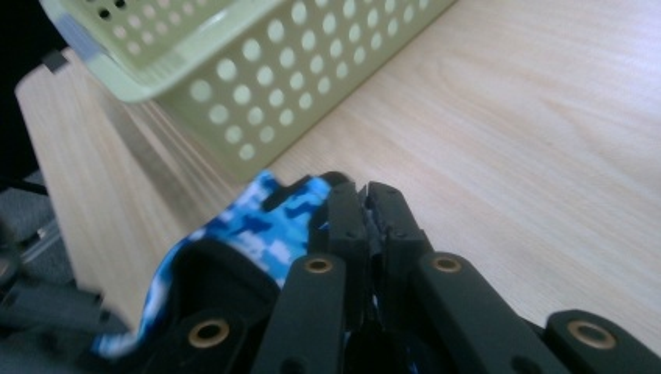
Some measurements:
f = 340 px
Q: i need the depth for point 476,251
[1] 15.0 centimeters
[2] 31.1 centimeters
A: [1]
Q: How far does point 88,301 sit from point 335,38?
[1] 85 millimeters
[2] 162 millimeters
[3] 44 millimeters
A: [2]
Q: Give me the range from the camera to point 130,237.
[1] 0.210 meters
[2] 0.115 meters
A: [1]
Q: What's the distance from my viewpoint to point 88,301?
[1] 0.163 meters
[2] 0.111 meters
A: [2]
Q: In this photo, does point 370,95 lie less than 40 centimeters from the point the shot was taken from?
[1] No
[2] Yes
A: [2]
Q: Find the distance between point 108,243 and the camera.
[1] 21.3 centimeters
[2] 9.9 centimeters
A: [1]
